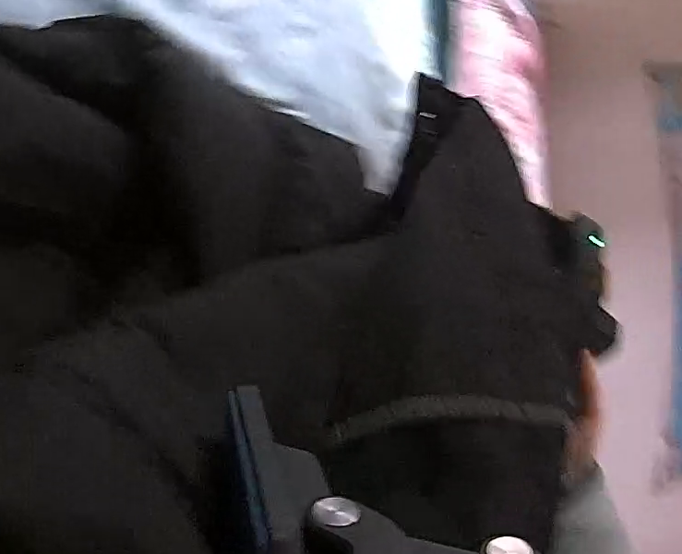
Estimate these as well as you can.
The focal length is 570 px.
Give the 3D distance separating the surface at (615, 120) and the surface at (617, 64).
About 12.9cm
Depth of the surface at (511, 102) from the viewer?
About 96.3cm
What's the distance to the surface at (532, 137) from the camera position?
About 102.2cm
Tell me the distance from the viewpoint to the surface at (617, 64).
About 113.1cm
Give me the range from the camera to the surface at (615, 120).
About 114.7cm
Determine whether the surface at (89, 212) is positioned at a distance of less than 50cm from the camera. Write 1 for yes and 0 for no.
1
